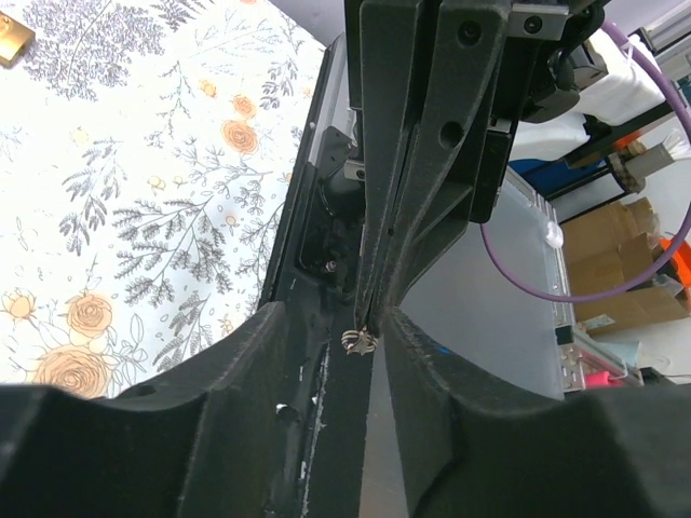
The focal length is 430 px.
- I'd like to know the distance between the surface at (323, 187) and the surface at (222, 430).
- 38.7 cm
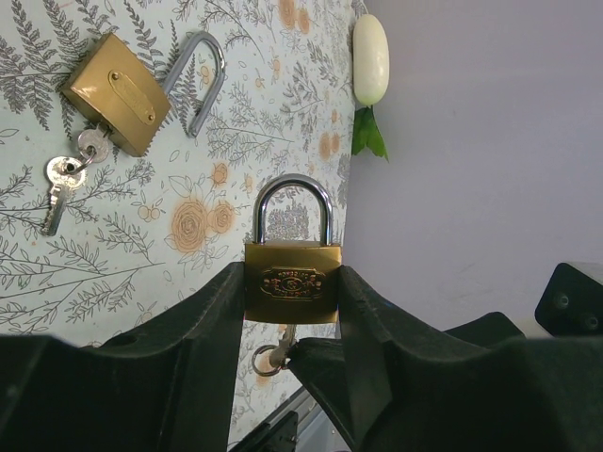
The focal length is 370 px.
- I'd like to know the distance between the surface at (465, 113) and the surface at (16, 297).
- 60.1 cm
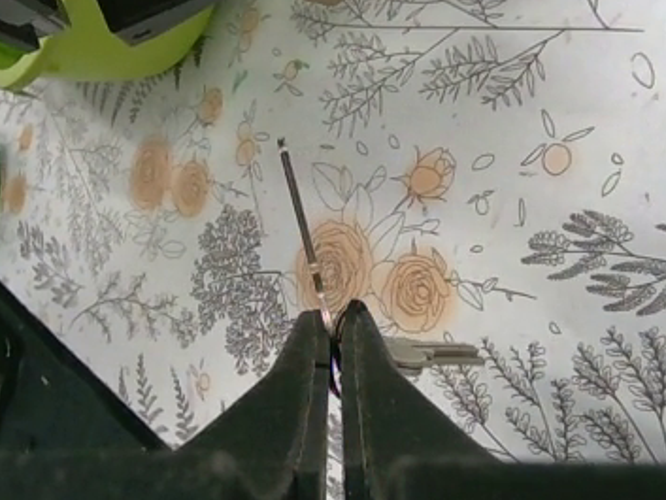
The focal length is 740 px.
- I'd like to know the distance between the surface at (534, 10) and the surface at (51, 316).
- 34.2 cm
